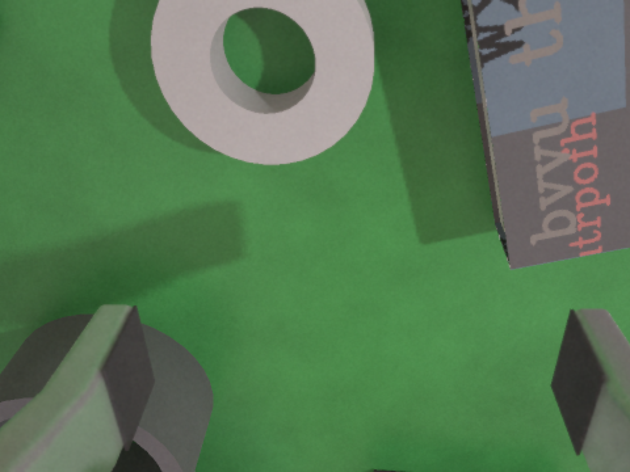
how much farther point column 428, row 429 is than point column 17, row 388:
5.7 cm
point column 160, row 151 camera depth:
22.0 cm
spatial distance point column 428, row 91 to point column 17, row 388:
18.6 cm
